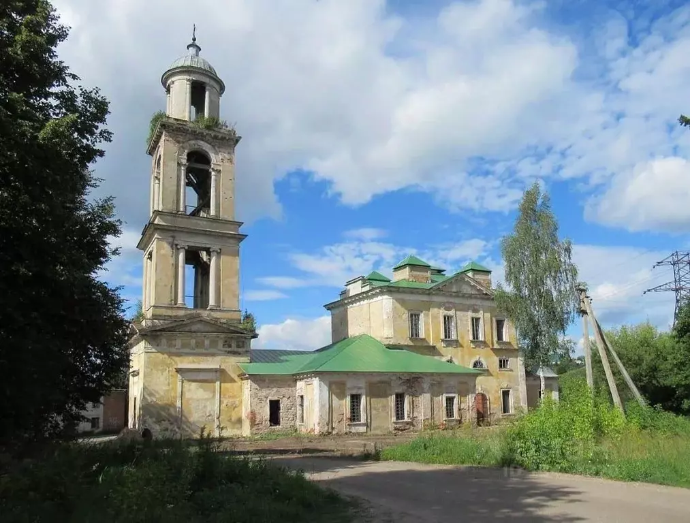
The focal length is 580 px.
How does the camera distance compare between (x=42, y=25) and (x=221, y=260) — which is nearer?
(x=42, y=25)

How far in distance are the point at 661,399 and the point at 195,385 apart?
23184 millimetres

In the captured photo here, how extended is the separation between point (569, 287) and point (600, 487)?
23721 mm

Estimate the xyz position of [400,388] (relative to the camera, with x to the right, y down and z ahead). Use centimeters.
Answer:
(295, 670, 3045)

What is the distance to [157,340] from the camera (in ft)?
90.2

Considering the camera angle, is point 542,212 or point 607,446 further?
point 542,212

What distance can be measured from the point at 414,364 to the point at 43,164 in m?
24.5

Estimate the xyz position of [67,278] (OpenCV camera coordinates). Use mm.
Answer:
(-5101, 320, 10617)

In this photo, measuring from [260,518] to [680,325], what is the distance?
19513mm

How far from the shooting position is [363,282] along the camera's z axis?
1545 inches

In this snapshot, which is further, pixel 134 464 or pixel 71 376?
pixel 71 376

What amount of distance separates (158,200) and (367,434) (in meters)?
16.1

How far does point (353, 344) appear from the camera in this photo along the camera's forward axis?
3275 centimetres

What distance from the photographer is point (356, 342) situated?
3303 cm

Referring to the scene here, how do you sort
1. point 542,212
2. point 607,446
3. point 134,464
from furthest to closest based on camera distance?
point 542,212
point 607,446
point 134,464

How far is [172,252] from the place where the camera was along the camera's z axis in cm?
2931

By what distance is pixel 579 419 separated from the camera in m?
14.0

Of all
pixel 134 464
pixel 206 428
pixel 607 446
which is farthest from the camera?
pixel 206 428

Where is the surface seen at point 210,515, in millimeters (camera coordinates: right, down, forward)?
(-1883, 3542, 8055)

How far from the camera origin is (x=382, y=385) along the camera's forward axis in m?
29.9

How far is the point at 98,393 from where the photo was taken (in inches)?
572

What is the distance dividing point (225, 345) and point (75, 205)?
17470mm

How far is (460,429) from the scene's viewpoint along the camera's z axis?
1184 inches
